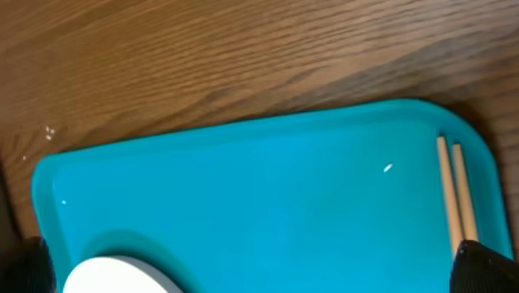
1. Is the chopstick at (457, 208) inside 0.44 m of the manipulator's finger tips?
Yep.
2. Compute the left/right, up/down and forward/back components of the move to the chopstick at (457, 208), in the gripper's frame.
0.120 m right; 0.082 m down; 0.125 m forward.
